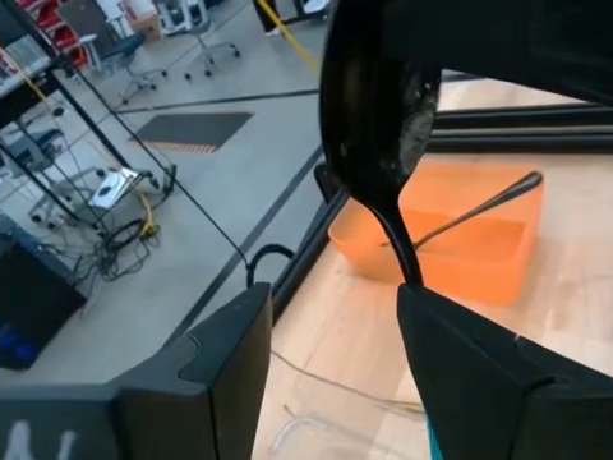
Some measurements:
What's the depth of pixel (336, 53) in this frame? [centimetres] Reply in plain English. The camera sees pixel (336, 53) at a depth of 10 cm.
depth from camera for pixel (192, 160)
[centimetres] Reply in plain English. From the lens, pixel (192, 160) is about 295 cm away.
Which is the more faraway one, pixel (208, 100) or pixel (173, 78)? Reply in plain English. Of pixel (208, 100) and pixel (173, 78), the one sitting further away is pixel (173, 78).
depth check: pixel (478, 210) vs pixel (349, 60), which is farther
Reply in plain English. Of the two, pixel (478, 210) and pixel (349, 60), the farther is pixel (478, 210).
